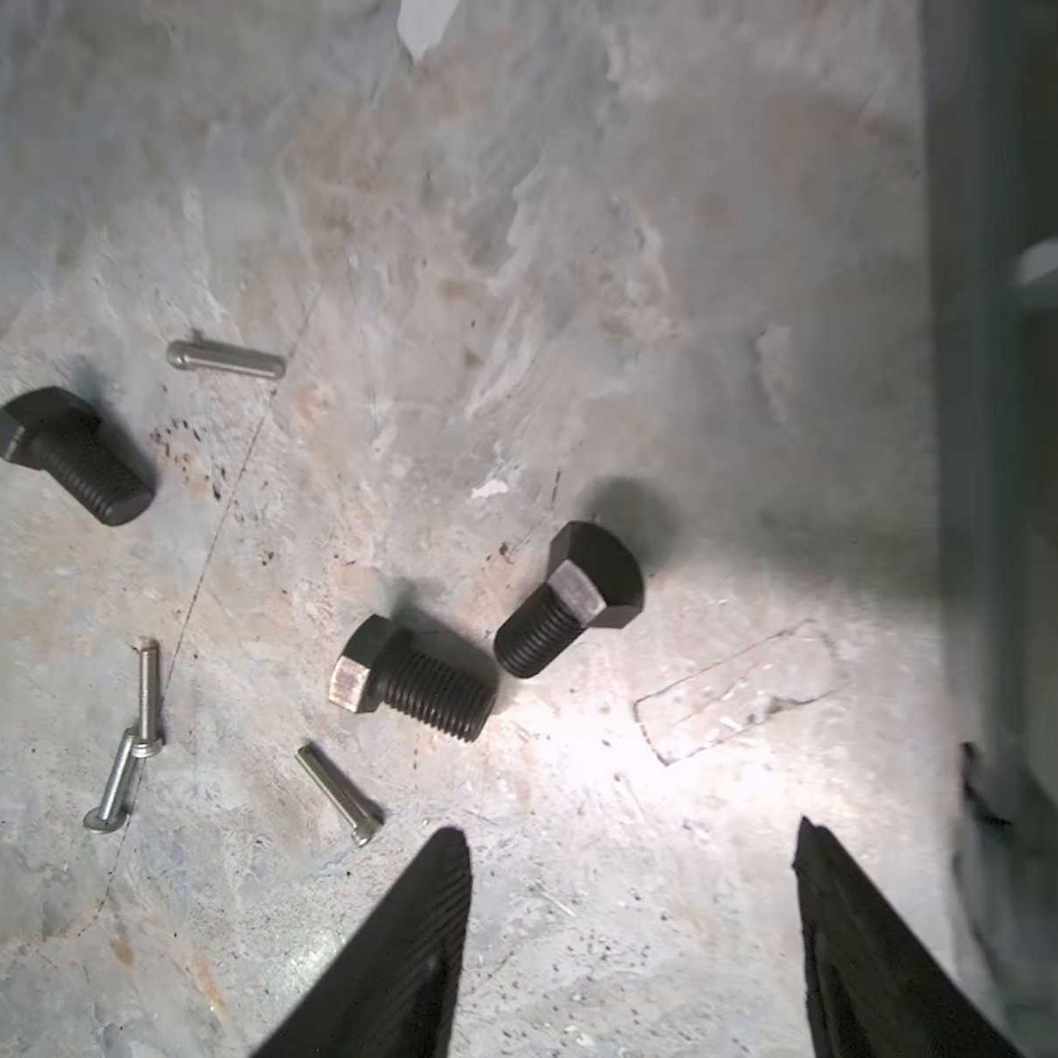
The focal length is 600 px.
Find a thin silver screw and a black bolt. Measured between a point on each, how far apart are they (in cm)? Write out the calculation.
Thin silver screw: at (148, 736), depth ~ 20.5 cm
Black bolt: at (42, 431), depth ~ 17.9 cm
Difference across the image ~ 9.5 cm
Depth difference = 20.5 - 17.9 = 2.6 cm
Straight-line distance = sqrt(difference across the image**2 + depth difference**2) = sqrt(9.5**2 + 2.6**2) = 9.8 cm
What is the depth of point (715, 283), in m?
0.144
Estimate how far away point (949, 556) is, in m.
0.137
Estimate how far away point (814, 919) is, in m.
0.085
